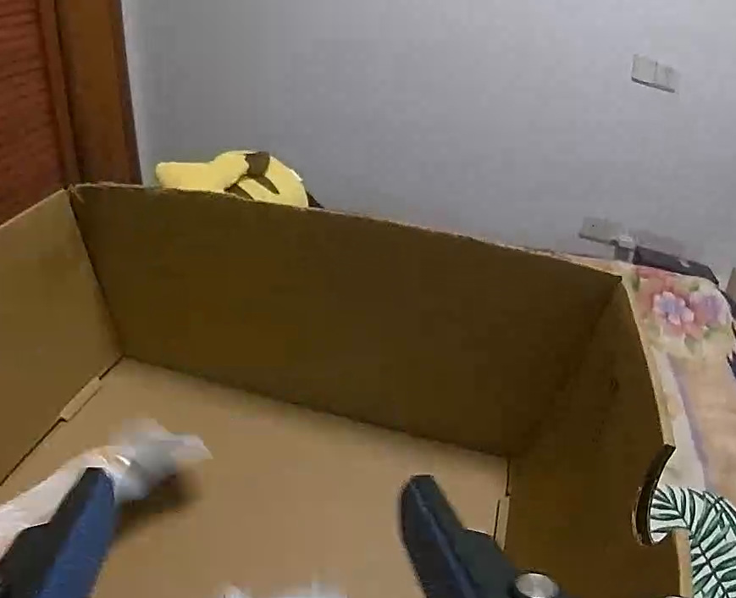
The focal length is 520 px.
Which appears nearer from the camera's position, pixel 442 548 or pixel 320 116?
pixel 442 548

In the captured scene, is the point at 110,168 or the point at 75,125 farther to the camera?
the point at 110,168

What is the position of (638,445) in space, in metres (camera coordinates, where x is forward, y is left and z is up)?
(0.151, -0.091, -0.044)

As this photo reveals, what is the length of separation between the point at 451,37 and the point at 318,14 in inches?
18.48

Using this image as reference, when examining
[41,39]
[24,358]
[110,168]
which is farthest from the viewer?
[110,168]

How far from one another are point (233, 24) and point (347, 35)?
0.435 metres

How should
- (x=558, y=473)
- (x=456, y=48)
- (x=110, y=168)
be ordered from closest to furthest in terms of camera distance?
(x=558, y=473) → (x=456, y=48) → (x=110, y=168)

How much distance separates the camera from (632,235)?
1.822 meters

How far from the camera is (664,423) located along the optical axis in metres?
0.141

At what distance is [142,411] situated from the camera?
290 mm

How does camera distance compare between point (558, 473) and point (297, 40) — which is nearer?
point (558, 473)

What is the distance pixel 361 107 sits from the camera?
1.811 meters

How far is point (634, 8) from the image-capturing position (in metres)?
1.396

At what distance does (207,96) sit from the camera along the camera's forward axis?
189.0 cm

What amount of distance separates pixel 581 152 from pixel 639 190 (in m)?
0.267

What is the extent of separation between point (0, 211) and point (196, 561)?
0.909 m

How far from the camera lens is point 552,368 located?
25.0 centimetres

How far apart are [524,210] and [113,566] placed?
1.884 metres

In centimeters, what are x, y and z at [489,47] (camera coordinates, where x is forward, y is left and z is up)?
(160.2, -44.8, 84.7)

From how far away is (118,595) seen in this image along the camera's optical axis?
0.187 m

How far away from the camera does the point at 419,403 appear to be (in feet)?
0.927

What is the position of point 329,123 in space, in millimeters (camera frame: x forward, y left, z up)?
(1867, 122, 655)

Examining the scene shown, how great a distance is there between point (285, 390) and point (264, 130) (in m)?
1.805
